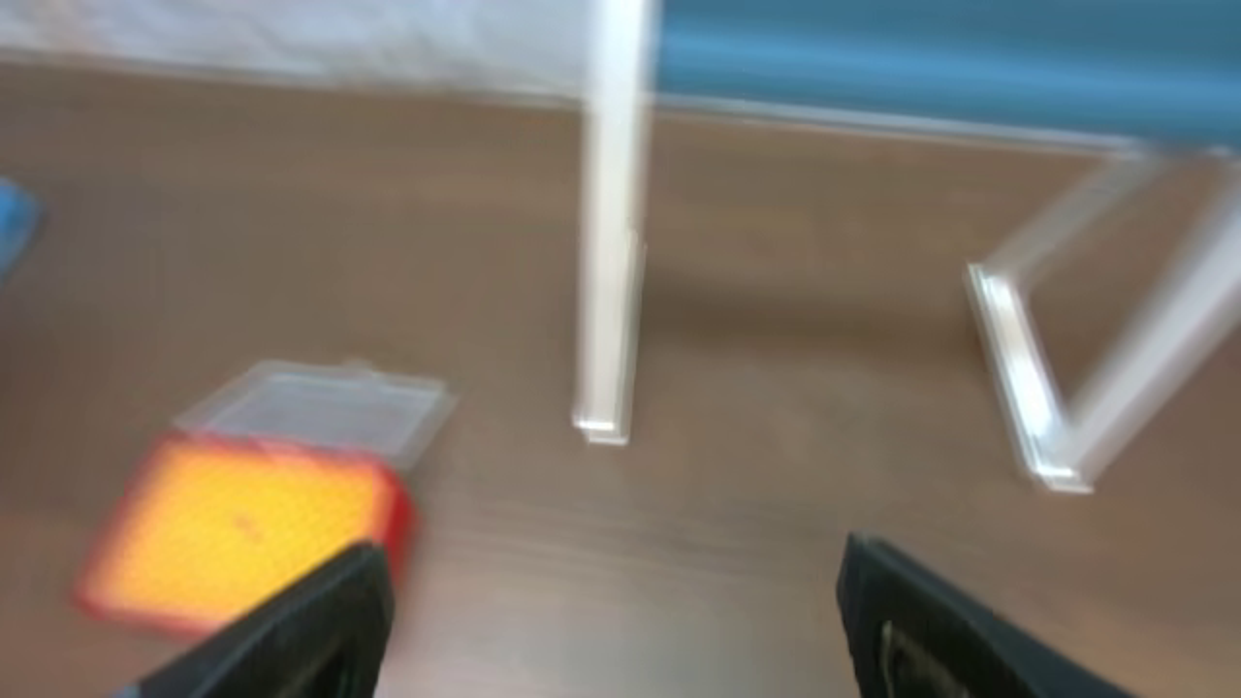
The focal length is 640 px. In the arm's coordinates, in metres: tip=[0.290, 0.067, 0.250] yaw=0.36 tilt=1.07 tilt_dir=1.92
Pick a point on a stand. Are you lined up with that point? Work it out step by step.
Stand: at (619, 253)
Going straight down, the gripper lands: below the image
Error right in the image ≈ -0.001 m
Error up in the image ≈ 0.180 m
Image right, in the arm's axes = (cos(yaw), sin(yaw)) = (cos(0.36), sin(0.36)) = (0.936, 0.352)
Image up, in the arm's axes = (-sin(yaw), cos(yaw)) = (-0.352, 0.936)
Move = error right × image right + error up × image up = -0.001 × (0.936, 0.352) + 0.180 × (-0.352, 0.936) = (-0.064, 0.168) m
Target = tip + move = (0.290, 0.067) + (-0.064, 0.168) = (0.226, 0.235) m
Length of the move = √((-0.064)² + 0.168²) = 0.180 m
Lined up (within 0.02 m)? 0.180 ≥ 0.02, so no
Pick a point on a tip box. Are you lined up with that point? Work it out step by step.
Tip box: at (245, 524)
Going straight down, the gripper lands: below the image
Error right in the image ≈ -0.179 m
Error up in the image ≈ 0.065 m
Image right, in the arm's axes = (cos(yaw), sin(yaw)) = (cos(0.36), sin(0.36)) = (0.936, 0.352)
Image up, in the arm's axes = (-sin(yaw), cos(yaw)) = (-0.352, 0.936)
Move = error right × image right + error up × image up = -0.179 × (0.936, 0.352) + 0.065 × (-0.352, 0.936) = (-0.190, -0.002) m
Target = tip + move = (0.290, 0.067) + (-0.190, -0.002) = (0.100, 0.065) m
Length of the move = √((-0.190)² + (-0.002)²) = 0.190 m
Lined up (within 0.02 m)? 0.190 ≥ 0.02, so no
